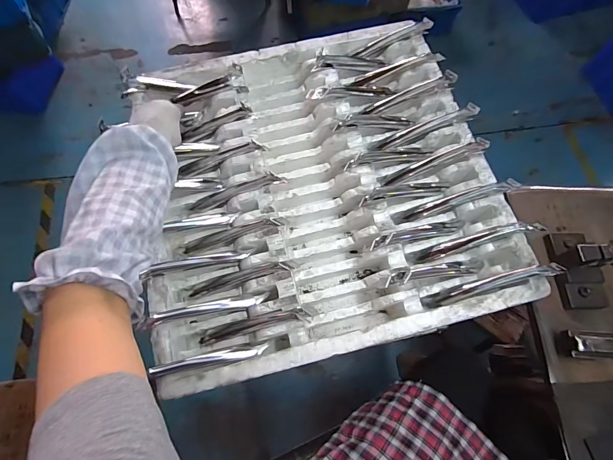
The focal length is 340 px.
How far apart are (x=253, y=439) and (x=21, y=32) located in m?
1.79

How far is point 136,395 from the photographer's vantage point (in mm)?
240

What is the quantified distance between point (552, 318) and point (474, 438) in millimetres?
232

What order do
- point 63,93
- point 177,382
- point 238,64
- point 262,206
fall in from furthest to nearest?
point 63,93 > point 238,64 > point 262,206 > point 177,382

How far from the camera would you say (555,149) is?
158.0cm

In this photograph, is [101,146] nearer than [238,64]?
Yes

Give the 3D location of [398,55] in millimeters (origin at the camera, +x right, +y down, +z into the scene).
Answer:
(174, -329, 641)

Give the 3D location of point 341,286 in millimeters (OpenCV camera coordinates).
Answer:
(53, 84, 509)

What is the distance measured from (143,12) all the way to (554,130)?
7.072 feet

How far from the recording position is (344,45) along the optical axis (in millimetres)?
644

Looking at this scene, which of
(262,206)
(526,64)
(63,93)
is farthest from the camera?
(526,64)

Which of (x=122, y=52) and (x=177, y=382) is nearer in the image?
(x=177, y=382)

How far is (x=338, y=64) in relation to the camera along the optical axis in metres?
0.62

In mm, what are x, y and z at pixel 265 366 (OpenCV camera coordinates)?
(-54, 178, 444)

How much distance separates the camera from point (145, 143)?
447mm

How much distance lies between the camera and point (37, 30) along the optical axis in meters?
1.40

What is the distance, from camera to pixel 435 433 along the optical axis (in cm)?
54.0

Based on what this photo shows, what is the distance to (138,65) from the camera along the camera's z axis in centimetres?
170.7

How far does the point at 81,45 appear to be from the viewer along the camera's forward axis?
171.7 cm

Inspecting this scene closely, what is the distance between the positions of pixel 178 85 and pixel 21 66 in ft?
4.46

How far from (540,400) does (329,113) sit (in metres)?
0.62

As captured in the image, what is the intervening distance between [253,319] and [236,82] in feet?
1.37

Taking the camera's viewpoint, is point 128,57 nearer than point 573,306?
No
